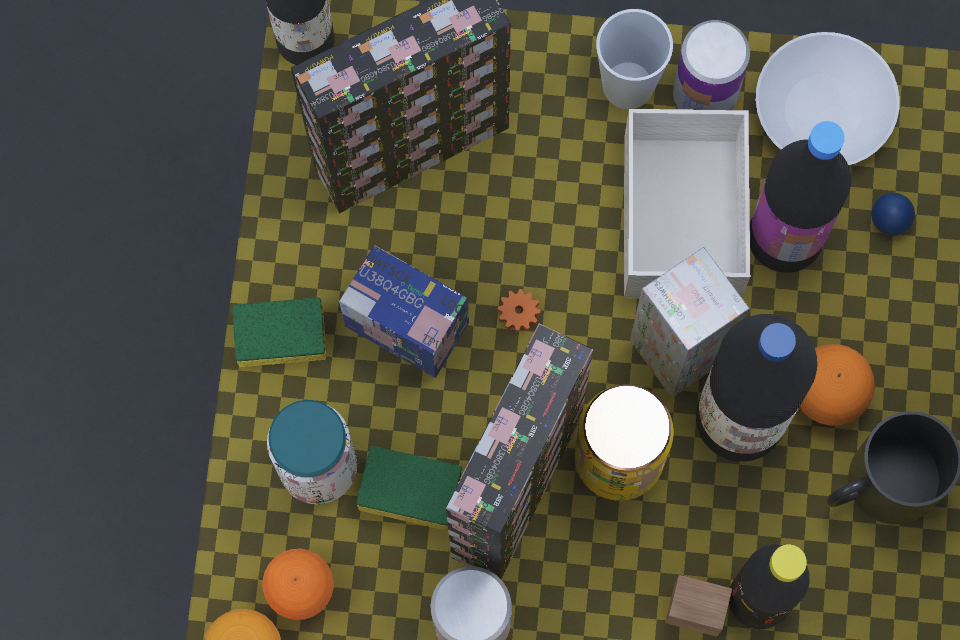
Operator: 100 cm — is the can seen at <711, 67> closer than that to the camera?
Robot: No.
Operator: So how far away from us is the jar seen at <623, 442> in this picture?
Robot: 212 cm.
Operator: What depth does the camera see the surface at <472, 566> at?
Robot: 213 cm.
Operator: What's the length of the vector from the jar seen at <623, 442> to the surface at <472, 566>?
Robot: 18 cm.
Operator: From this vantage point, how far off is the gear seen at <522, 304>?
Robot: 229 cm.
